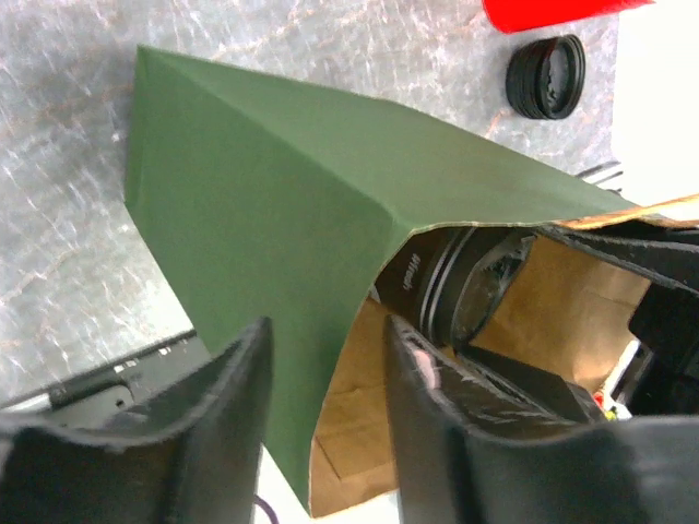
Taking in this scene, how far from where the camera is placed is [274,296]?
0.543ft

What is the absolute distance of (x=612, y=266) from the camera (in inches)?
10.54

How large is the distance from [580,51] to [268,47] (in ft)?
1.268

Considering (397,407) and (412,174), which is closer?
(397,407)

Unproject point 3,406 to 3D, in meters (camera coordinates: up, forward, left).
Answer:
(-0.100, 0.314, 0.239)

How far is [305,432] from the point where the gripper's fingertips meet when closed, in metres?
0.036

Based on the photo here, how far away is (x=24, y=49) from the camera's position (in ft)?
0.923

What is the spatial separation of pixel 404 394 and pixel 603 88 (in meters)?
0.774

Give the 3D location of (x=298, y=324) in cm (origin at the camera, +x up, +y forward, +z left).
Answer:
(-2.1, 15.4, 1.7)

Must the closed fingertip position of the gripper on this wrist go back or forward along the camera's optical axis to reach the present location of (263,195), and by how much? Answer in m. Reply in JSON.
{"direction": "forward", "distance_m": 0.023}

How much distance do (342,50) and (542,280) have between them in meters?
0.268

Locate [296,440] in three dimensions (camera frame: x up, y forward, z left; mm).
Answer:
(-59, 155, 18)

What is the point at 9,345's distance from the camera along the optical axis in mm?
308

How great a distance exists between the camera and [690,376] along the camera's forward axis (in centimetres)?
21.2

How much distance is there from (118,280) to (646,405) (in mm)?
343

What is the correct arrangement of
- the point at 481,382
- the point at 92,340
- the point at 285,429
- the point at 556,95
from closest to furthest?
the point at 481,382 < the point at 285,429 < the point at 92,340 < the point at 556,95

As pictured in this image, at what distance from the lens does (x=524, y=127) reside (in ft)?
2.018

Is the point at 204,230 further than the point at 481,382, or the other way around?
the point at 204,230

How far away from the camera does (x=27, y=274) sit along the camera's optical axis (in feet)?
1.008

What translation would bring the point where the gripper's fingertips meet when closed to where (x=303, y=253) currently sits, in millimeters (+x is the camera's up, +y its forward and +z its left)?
(22, 3, 7)

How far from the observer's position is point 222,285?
200 mm

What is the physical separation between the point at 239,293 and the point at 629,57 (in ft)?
2.622

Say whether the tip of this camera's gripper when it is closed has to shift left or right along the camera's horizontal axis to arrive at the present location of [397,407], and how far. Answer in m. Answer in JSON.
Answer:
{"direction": "right", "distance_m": 0.018}

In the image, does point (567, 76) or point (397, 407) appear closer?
point (397, 407)

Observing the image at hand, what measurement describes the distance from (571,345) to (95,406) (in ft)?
1.096

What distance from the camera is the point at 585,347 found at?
11.04 inches

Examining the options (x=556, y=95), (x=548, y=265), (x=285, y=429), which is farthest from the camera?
(x=556, y=95)
